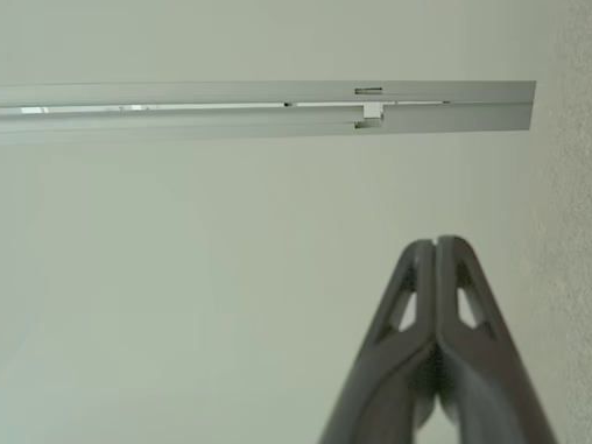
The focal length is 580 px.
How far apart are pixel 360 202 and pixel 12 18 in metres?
0.478

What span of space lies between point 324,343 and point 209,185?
1.147 feet

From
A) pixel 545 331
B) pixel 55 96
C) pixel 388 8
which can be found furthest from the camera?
pixel 55 96

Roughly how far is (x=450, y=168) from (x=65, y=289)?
609 millimetres

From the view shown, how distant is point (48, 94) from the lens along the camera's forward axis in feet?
2.578

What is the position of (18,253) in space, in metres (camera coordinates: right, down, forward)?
(-0.393, 0.045, 0.923)

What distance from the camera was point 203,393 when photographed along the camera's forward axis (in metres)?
1.089

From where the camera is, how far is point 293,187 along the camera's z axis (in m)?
0.828

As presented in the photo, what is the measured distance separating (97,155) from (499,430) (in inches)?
31.96

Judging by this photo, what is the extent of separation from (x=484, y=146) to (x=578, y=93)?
1.588ft

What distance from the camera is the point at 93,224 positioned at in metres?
0.883

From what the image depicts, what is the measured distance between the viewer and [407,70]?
71.1 centimetres

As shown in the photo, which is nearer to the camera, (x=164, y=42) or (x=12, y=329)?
(x=164, y=42)

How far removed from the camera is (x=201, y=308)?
967 mm

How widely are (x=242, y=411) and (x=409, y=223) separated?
0.515 meters

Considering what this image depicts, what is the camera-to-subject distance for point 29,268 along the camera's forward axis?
93.8 cm

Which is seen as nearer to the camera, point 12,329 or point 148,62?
point 148,62

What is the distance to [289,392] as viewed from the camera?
1.079m

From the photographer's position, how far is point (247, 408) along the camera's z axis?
3.648ft

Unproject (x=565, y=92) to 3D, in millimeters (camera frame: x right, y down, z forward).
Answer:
(155, -75, 309)

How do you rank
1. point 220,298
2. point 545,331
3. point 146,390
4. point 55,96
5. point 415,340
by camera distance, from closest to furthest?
1. point 415,340
2. point 545,331
3. point 55,96
4. point 220,298
5. point 146,390

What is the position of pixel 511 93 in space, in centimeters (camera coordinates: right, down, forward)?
(27.9, -16.8, 71.3)

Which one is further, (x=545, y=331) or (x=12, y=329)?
(x=12, y=329)
